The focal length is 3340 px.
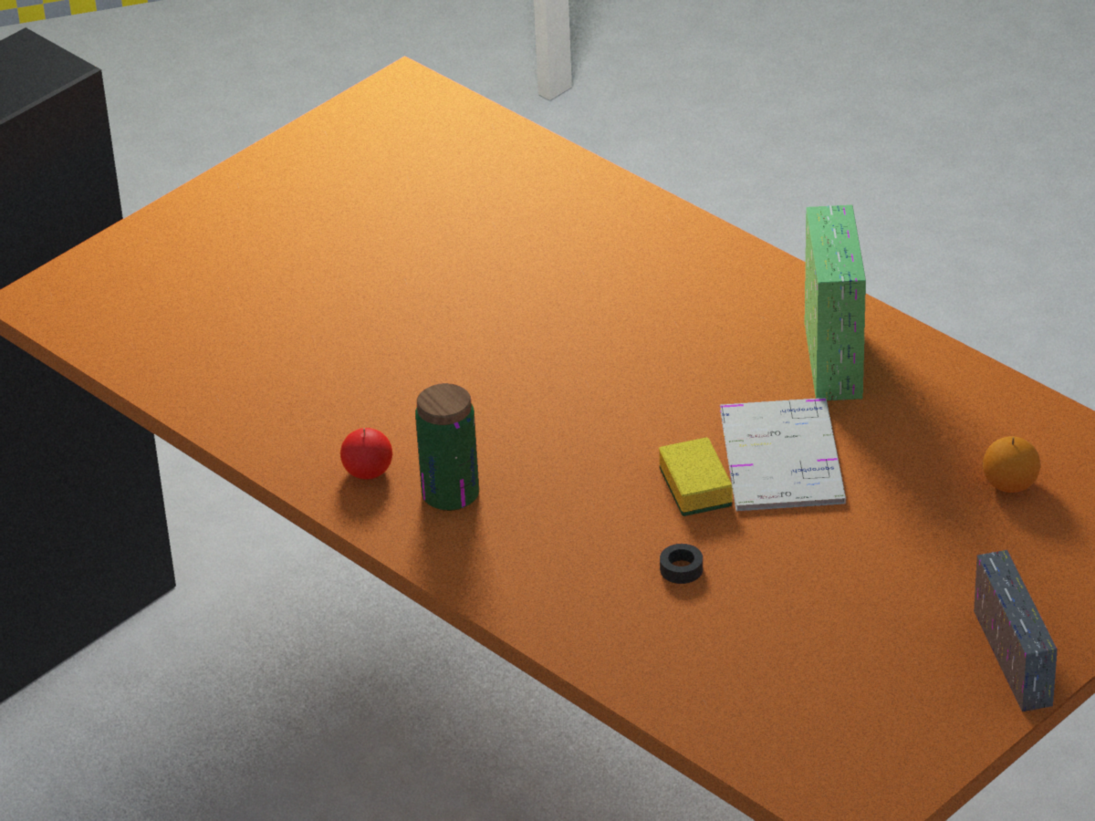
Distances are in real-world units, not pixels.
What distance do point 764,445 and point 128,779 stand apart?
131.9 cm

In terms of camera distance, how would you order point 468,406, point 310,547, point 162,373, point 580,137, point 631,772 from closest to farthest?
point 468,406 < point 162,373 < point 631,772 < point 310,547 < point 580,137

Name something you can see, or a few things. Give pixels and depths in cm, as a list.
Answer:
- box (835, 302): 420.4 cm

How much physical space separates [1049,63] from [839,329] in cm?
237.1

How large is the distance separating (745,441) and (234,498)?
1.516m

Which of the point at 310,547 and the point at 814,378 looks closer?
the point at 814,378

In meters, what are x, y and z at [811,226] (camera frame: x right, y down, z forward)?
(0.338, -0.235, 4.277)

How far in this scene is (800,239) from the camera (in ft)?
19.811

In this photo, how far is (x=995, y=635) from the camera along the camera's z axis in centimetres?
390.3

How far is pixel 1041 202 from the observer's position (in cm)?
610.0

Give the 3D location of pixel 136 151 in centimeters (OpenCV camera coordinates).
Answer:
(-78.0, -49.1, 633.6)

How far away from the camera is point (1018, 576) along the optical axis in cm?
389.5

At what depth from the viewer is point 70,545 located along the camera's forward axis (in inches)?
202.06

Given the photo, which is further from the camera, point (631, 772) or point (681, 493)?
point (631, 772)

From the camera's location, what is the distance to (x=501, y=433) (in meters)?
4.278

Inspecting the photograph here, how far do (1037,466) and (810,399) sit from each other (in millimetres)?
328

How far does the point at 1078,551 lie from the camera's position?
406.1cm

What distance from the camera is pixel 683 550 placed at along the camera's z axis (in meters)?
4.064
